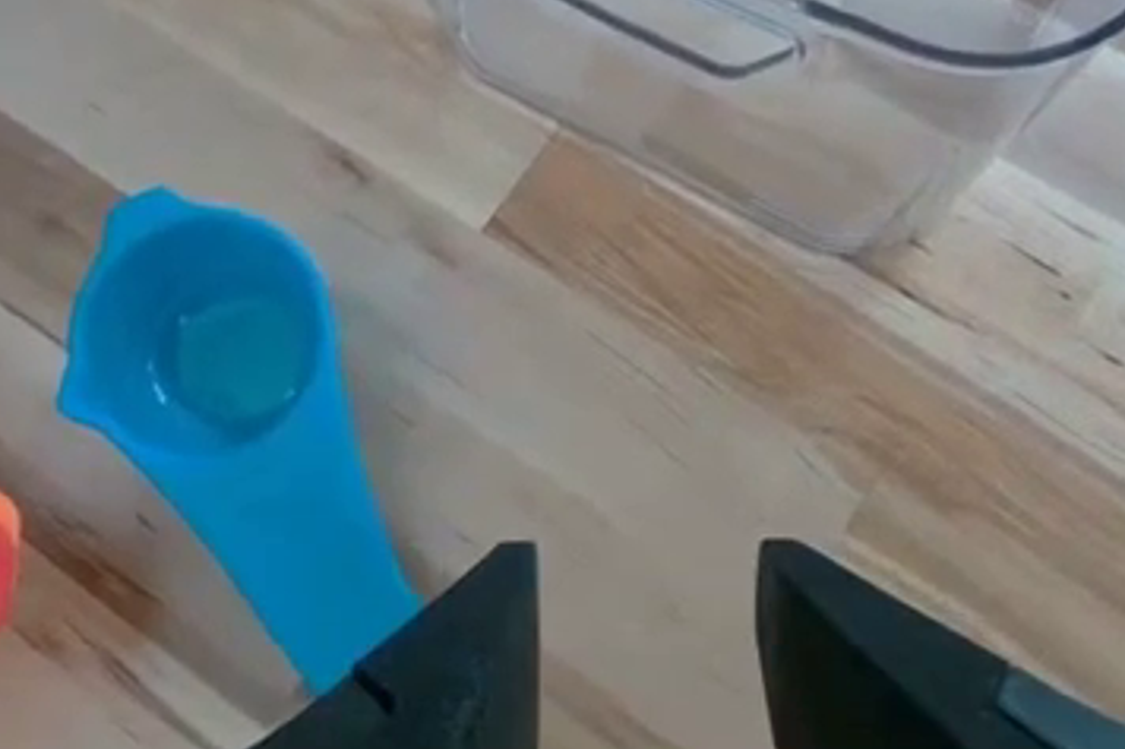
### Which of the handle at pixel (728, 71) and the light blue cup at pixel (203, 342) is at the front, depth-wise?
the handle

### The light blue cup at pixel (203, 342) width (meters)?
roughly 0.051 m

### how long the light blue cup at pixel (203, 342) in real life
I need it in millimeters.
roughly 104 mm

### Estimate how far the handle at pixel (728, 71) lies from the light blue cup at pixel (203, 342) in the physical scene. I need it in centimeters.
roughly 14.4 cm

